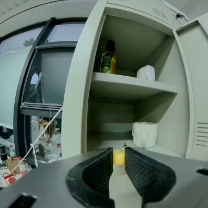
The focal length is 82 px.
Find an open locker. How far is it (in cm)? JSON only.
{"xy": [127, 86], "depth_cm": 22.5}
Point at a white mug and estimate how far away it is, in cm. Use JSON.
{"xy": [145, 134], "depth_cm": 27.3}
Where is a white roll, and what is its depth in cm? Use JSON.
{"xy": [146, 72], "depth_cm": 26.7}
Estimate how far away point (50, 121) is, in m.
0.449
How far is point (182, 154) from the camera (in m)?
0.187
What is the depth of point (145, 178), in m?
0.063
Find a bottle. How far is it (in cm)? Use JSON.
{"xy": [108, 59], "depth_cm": 27.1}
